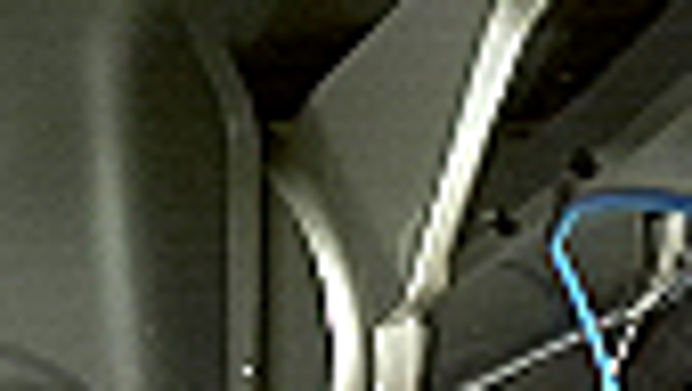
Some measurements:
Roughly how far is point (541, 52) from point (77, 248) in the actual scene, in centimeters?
17.1 centimetres.

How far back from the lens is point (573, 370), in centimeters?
45.8 centimetres.

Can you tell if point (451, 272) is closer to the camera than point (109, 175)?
Yep.

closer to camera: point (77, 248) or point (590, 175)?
Point (590, 175).

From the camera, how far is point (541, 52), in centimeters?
19.2 centimetres.

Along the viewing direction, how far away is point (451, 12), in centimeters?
19.4 centimetres.

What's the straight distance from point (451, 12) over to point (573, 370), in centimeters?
33.1 centimetres.

